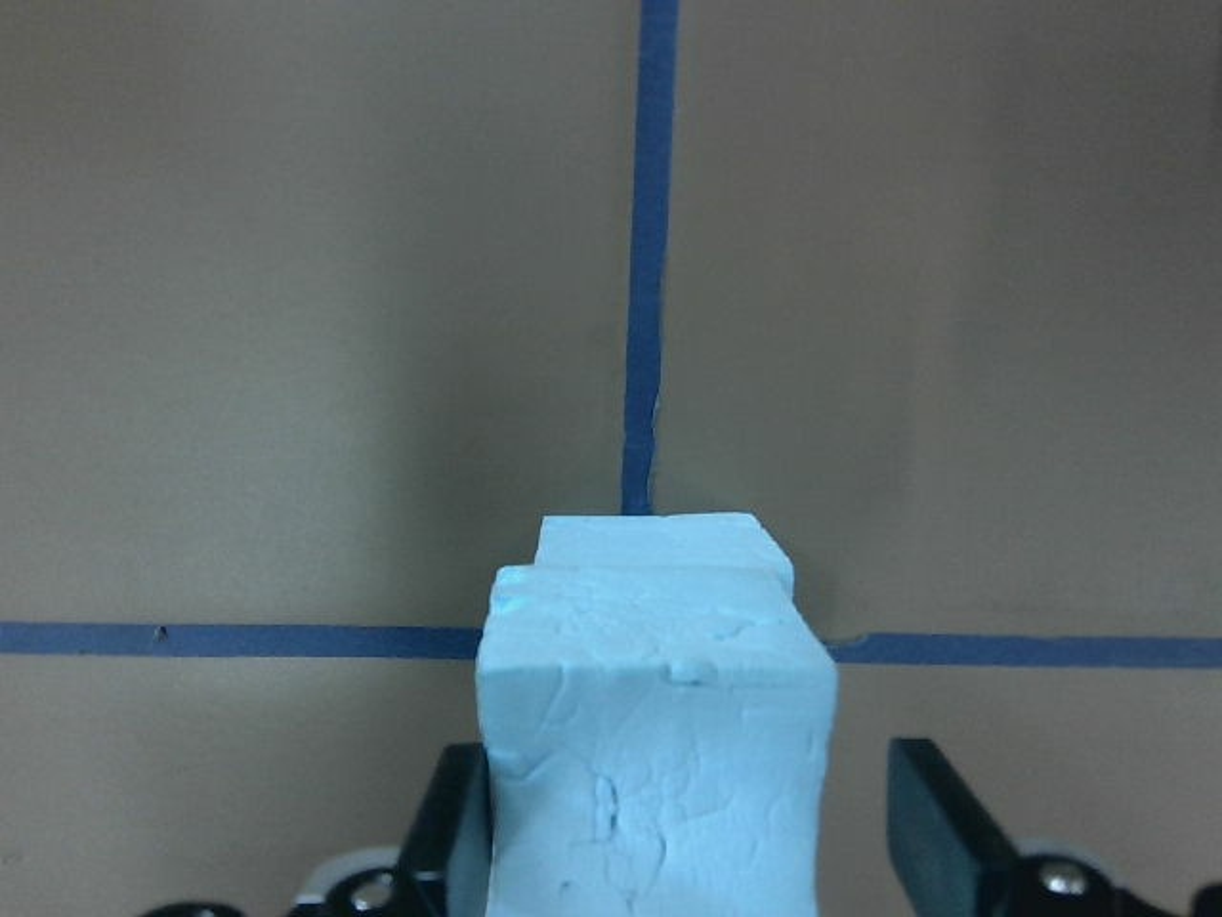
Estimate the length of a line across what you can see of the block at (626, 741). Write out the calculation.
Real size: about 6.4 cm
Opposite edges: (485, 741), (825, 741)
Size in pixels = 825 - 485 = 340 px
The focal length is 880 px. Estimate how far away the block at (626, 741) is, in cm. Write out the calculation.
Depth = focal length * real size / size in pixels = 880 * 6.4 / 340 = 16.6 cm
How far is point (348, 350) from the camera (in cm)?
26.8
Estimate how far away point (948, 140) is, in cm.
26.6
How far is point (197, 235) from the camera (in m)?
0.261
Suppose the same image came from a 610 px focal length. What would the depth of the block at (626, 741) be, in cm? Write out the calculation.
Depth = focal length * real size / size in pixels = 610 * 6.4 / 340 = 11.5 cm
